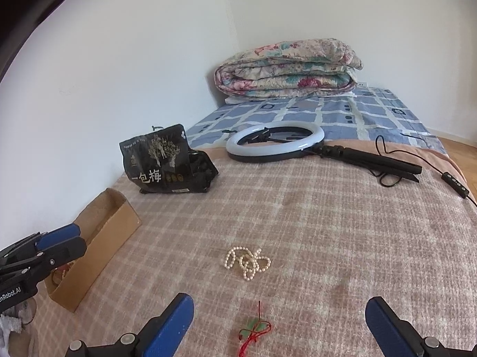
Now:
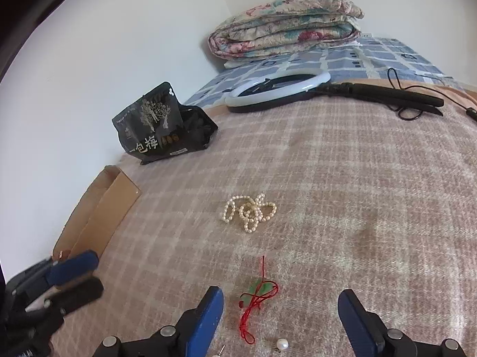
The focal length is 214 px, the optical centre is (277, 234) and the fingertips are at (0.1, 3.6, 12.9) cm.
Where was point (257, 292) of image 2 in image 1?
[255, 328]
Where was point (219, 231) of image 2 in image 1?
[221, 276]
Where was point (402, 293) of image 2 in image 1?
[365, 334]
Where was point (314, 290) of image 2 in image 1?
[299, 329]
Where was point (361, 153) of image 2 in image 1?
[343, 219]
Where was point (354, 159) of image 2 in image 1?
[336, 224]
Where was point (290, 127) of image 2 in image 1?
[285, 186]
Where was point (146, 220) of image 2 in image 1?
[149, 252]
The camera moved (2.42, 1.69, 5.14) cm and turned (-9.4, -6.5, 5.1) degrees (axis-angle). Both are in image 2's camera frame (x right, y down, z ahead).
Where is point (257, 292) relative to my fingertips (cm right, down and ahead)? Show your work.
Same point in image 1: (255, 328)
Lens distortion: small
With the camera's turn undone = (255, 328) rotated by (9.4, 6.5, -5.1) degrees = (286, 289)
Parallax in x = 286 − 257 = 29 px
Pixels from centre = 286 − 277 = 9 px
Depth = (focal length × move right − pixels from centre × move ahead) ÷ parallax = (214 × 2.42 − 9 × 5.14) ÷ 29 = (517.88 − 46.26) ÷ 29 = 471.62 ÷ 29 = 16.3 cm
Right of the camera ≈ -1.5 cm
Down from the camera ≈ 4.6 cm
From the fingertips = (right, down, depth) − fingertips = (-1.5, 4.6, 16.3) − (0.1, 3.6, 12.9) = (-1.6, 1.0, 3.4) cm
Between the fingers? no
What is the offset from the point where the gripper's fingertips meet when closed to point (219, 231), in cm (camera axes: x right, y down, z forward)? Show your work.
Same point in image 1: (221, 276)
Lens distortion: small
With the camera's turn undone = (221, 276) rotated by (9.4, 6.5, -5.1) degrees = (249, 243)
Parallax in x = 249 − 219 = 30 px
Pixels from centre = 249 − 277 = -28 px
Depth = (focal length × move right − pixels from centre × move ahead) ÷ parallax = (214 × 2.42 − (-28) × 5.14) ÷ 30 = (517.88 − (-143.92)) ÷ 30 = 661.8 ÷ 30 = 22.1 cm
Right of the camera ≈ -6.2 cm
Down from the camera ≈ -0.2 cm
From the fingertips = (right, down, depth) − fingertips = (-6.2, -0.2, 22.1) − (0.1, 3.6, 12.9) = (-6.3, -3.8, 9.2) cm
Between the fingers? no
